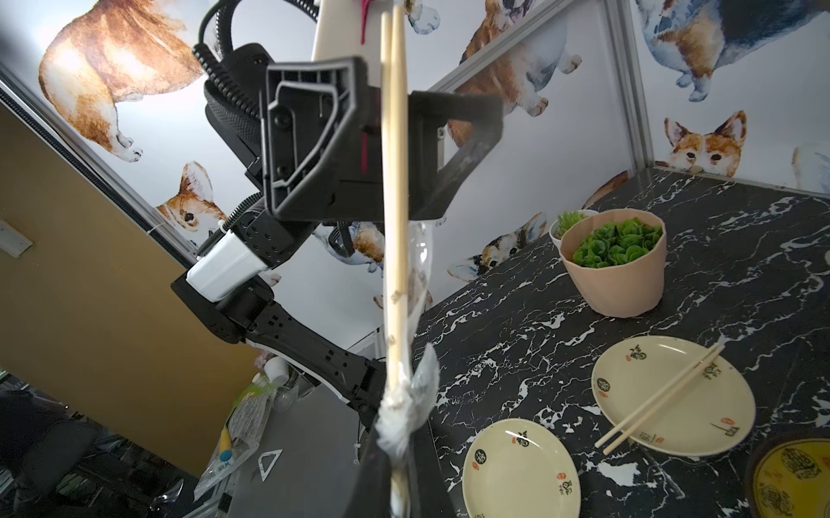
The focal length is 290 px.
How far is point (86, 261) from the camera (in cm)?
76.0
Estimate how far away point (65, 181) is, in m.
0.678
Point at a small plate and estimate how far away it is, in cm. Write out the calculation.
Pixel: (520, 472)
Edges: (463, 468), (575, 468)
Apparent span = 575 − 463 = 112 px
True span ≈ 14.8 cm
Depth = focal length × true span ÷ apparent span = 290 × 14.8 ÷ 112 = 38.3 cm
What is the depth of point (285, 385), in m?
0.852
